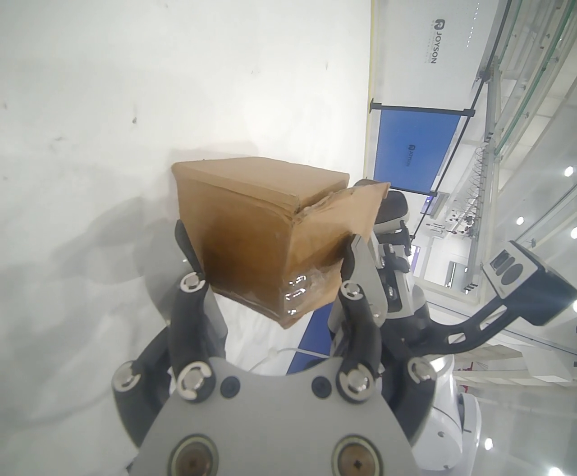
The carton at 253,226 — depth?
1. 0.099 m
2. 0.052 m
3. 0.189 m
1.
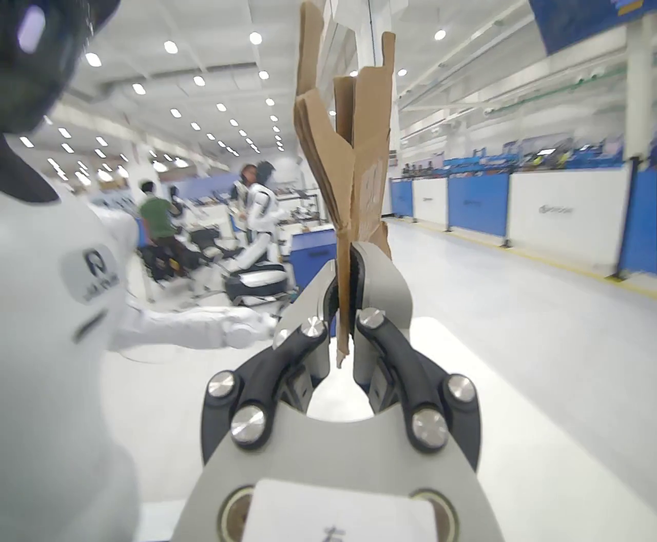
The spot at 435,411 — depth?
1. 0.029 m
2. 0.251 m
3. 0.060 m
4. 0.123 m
3.
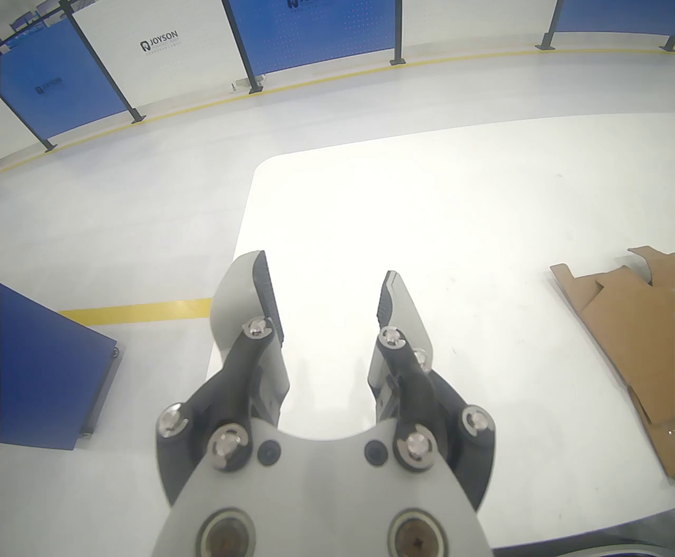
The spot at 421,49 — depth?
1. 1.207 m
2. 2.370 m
2.
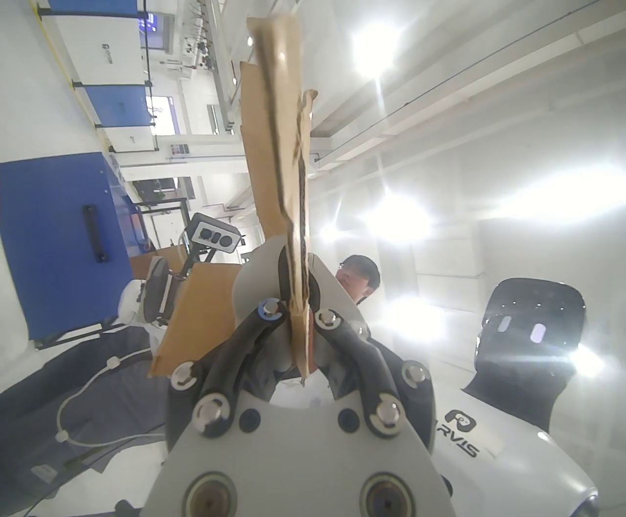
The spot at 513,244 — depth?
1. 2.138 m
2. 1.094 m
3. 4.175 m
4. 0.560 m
3.
